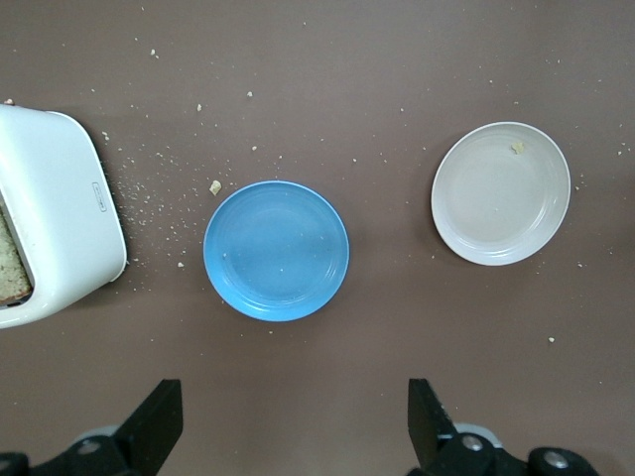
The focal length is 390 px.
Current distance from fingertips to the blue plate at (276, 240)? 0.386 m.
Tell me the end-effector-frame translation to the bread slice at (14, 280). Left: 0.284 m; up: 0.008 m; forward: 0.202 m.
